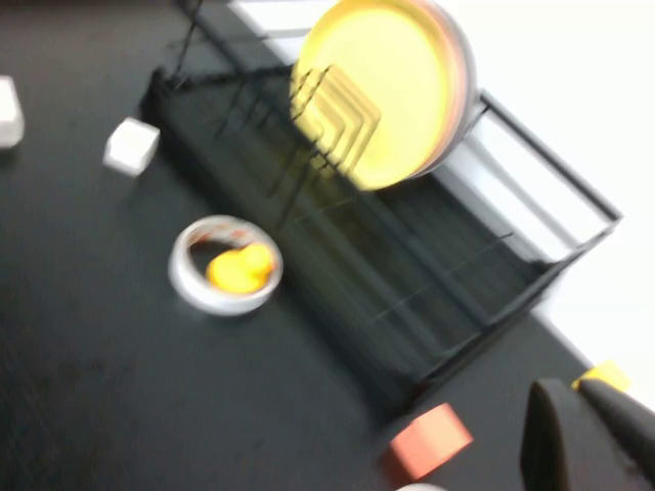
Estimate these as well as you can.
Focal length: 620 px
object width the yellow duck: 2 inches
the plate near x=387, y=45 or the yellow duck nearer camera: the yellow duck
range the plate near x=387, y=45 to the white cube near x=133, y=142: 11 inches
